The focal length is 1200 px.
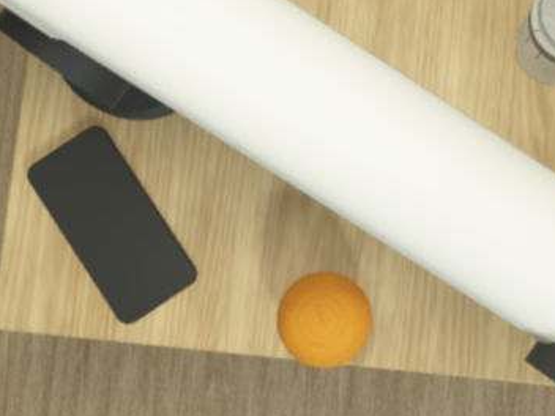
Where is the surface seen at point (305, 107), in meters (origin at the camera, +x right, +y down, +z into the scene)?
(0.013, -0.048, 0.580)

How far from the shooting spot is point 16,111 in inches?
76.01

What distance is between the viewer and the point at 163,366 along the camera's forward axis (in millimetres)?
1891

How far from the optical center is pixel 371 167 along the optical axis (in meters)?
0.583

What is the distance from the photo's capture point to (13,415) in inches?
75.15

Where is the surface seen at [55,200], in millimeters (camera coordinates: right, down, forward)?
(-181, -6, 1015)

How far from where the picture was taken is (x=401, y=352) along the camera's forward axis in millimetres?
991

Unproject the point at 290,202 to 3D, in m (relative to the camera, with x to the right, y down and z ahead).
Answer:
(0.011, -0.005, 1.005)

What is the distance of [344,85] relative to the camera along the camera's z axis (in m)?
0.583

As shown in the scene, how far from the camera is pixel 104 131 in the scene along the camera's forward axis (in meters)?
1.015

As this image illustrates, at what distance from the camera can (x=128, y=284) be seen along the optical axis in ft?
3.301

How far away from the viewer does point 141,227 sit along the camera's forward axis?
1007 millimetres
